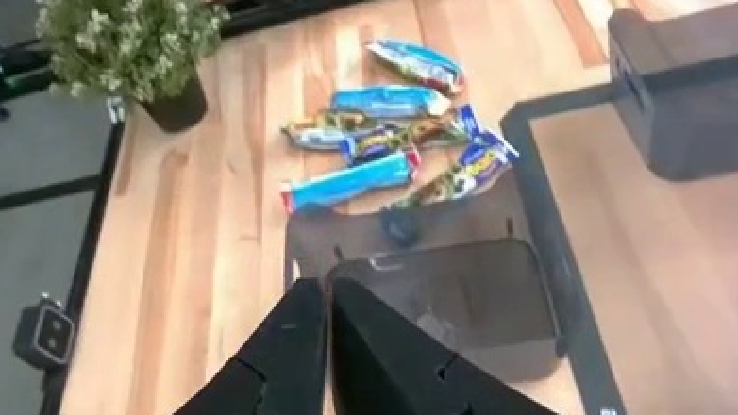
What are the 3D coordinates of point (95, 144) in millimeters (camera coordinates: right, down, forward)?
(-946, -220, 2015)

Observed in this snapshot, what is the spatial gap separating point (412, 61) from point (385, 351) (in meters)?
0.603

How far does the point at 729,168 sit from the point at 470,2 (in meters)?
0.331

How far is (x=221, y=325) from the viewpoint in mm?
532

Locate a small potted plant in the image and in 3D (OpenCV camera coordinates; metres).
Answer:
[127, 23], at (-0.223, -0.170, 0.540)

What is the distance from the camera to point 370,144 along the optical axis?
0.593 metres

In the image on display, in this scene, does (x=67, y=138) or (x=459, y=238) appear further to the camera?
(x=67, y=138)

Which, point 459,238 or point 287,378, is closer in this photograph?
point 287,378

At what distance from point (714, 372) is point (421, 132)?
0.962 ft

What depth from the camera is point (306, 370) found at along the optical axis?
0.071m

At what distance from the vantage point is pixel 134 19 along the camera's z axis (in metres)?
0.541

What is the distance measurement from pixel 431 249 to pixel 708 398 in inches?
8.43

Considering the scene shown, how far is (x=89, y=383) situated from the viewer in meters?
0.521

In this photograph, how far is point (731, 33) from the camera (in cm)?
57.1

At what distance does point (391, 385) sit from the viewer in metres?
0.071

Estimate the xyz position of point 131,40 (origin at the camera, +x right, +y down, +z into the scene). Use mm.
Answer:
(-221, -156, 545)

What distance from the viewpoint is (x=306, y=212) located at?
55.6 centimetres

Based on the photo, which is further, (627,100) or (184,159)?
(184,159)
